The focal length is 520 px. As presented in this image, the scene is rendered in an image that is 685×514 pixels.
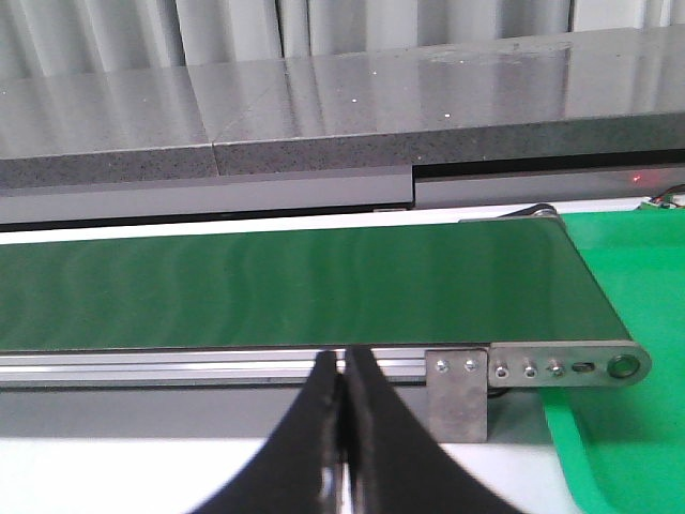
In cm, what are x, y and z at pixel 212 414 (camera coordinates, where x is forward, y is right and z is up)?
(36.2, -9.2, -11.6)

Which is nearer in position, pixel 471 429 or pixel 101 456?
pixel 471 429

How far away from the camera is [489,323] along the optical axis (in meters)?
0.302

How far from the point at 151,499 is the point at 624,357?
0.276 meters

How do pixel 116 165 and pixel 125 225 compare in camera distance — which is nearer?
pixel 116 165

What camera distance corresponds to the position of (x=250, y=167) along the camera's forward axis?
60.5 cm

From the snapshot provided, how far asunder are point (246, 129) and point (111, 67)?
0.758 meters

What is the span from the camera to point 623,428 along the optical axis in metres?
0.310

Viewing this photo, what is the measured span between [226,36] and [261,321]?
101.5 centimetres

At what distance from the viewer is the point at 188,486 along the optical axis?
0.314 m

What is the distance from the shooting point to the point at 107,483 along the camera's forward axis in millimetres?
321

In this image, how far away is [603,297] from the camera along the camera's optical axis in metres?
0.315

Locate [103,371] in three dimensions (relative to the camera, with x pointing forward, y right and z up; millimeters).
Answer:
(323, -149, -77)

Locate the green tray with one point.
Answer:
[632, 322]

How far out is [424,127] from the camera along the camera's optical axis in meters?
0.574

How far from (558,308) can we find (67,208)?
60.2 centimetres

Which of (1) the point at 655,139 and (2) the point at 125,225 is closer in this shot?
(1) the point at 655,139

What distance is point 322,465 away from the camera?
72 mm
